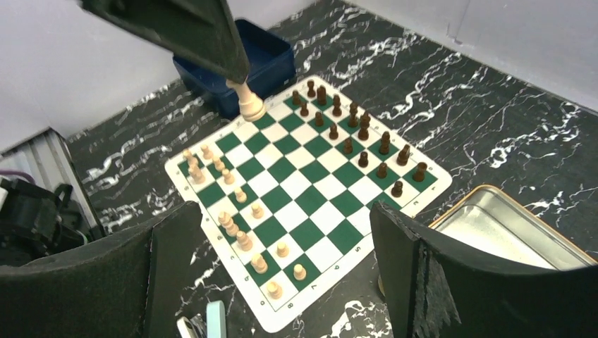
From the lens, the board is about 19.0 inches away.
Width-wise, the board comes in at 13.1 inches.
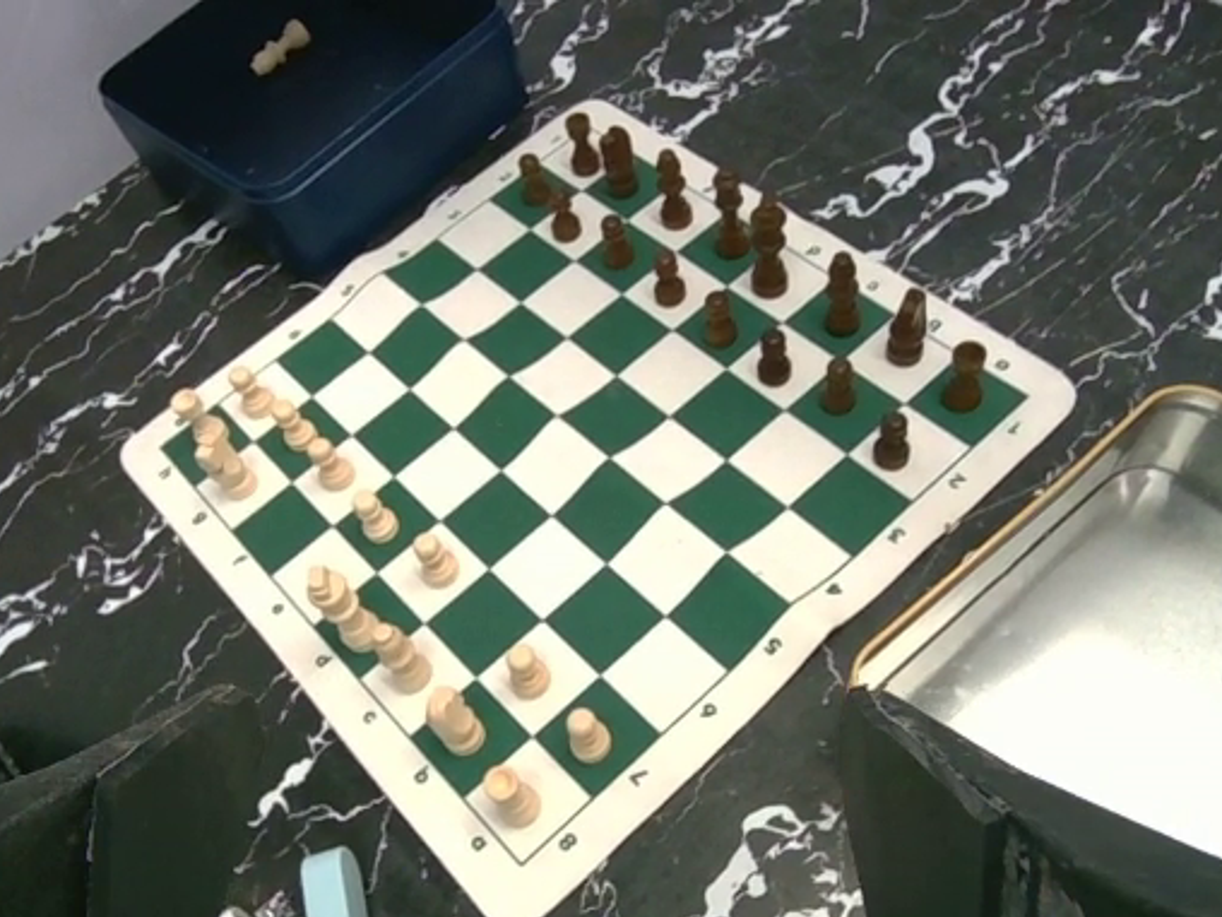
From the lens, the board is about 17.9 inches away.
